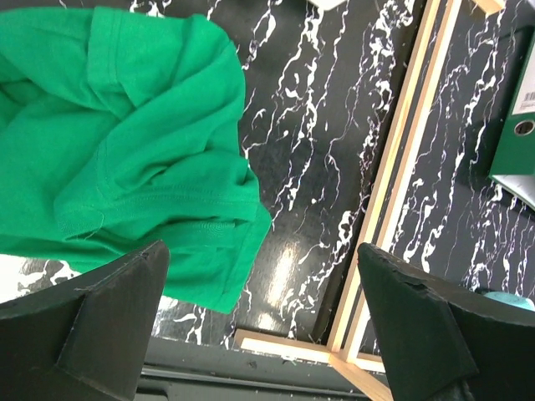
tcp to the t-shirt seen at column 121, row 102 along the approach axis, how far
(in millimetres)
142 millimetres.
Is the t-shirt seen at column 121, row 102 right of the gripper or left of it?
I'm going with left.
